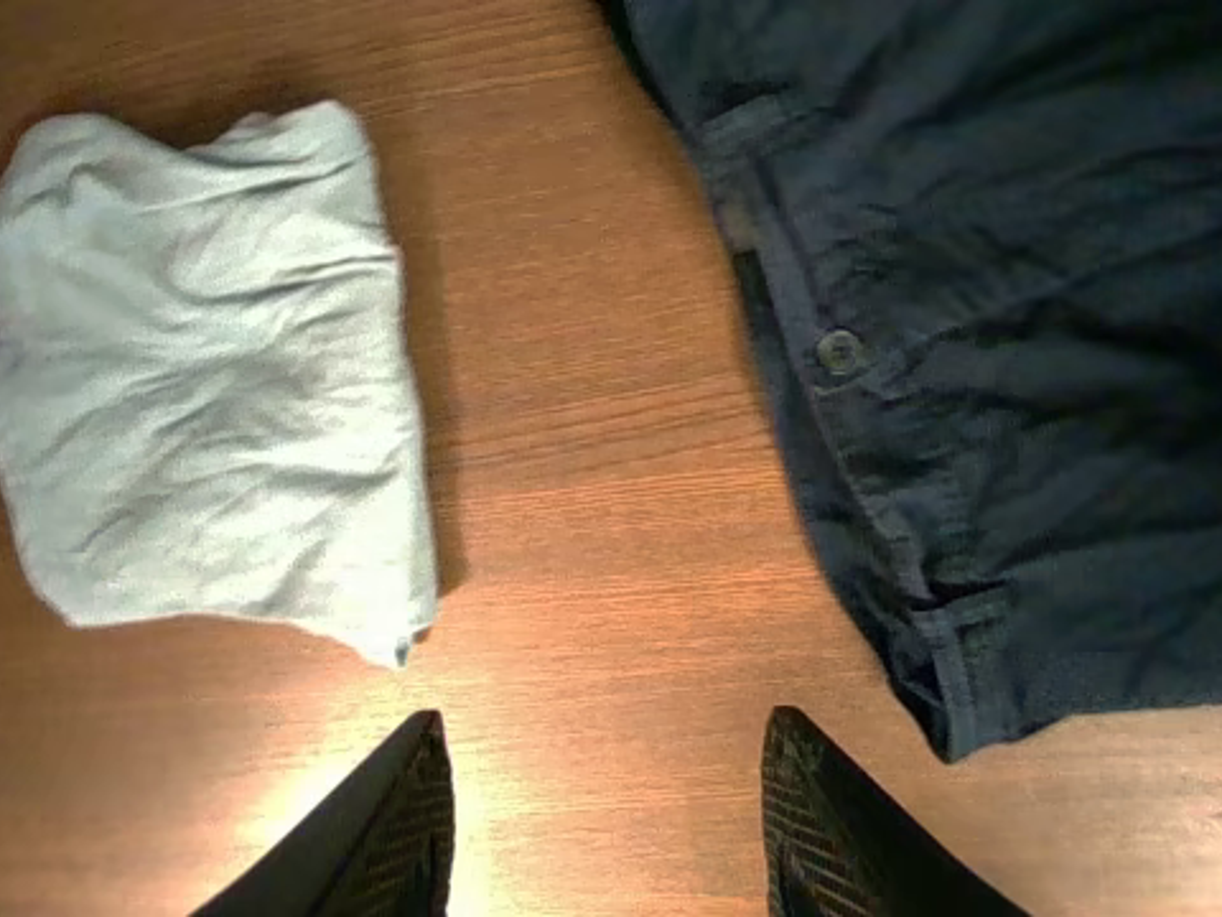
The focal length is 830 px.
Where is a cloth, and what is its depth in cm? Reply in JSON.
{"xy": [199, 403], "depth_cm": 37.8}
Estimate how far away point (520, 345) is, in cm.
37.5
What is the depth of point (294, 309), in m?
0.359
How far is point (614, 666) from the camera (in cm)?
39.8
